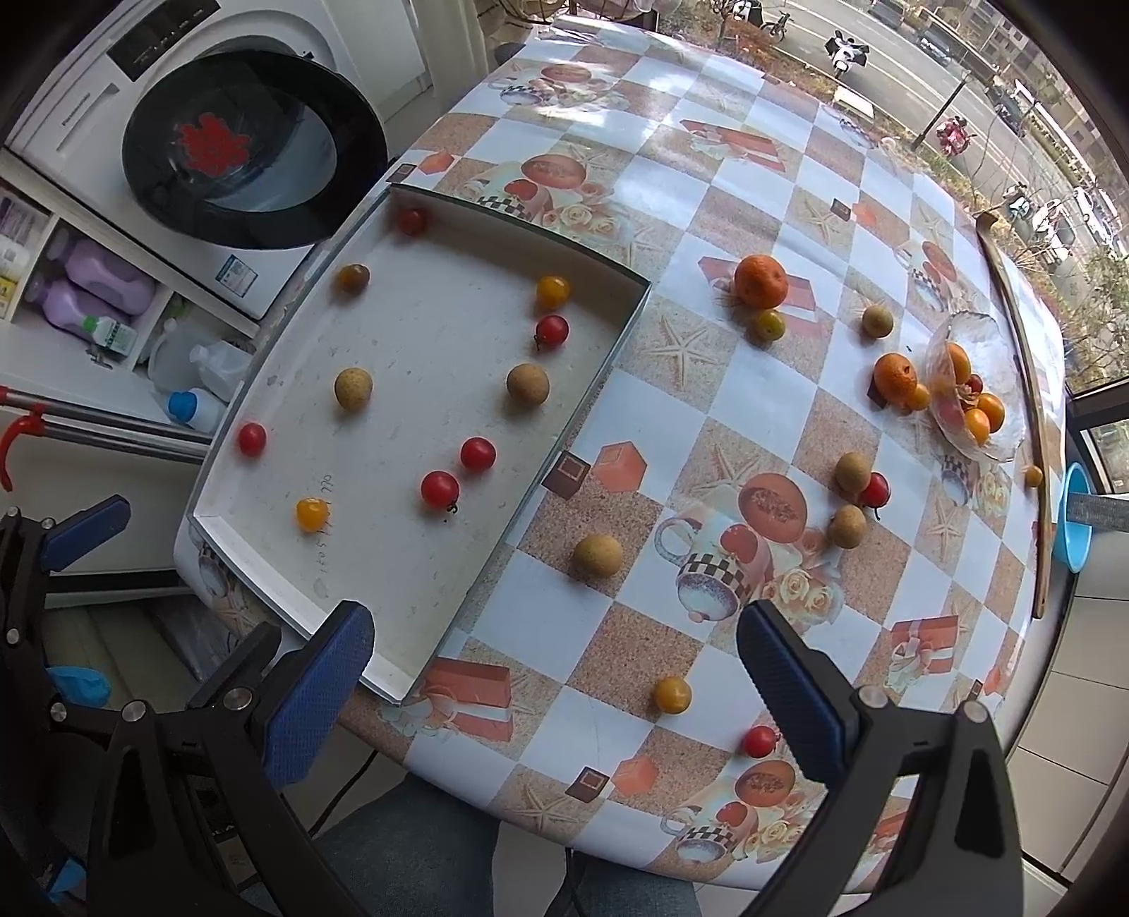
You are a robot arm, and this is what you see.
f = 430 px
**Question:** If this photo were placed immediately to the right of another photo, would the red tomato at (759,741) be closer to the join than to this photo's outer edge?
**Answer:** no

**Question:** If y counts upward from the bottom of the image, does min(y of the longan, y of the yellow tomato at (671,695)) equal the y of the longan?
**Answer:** no

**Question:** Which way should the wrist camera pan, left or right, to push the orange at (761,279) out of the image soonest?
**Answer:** left

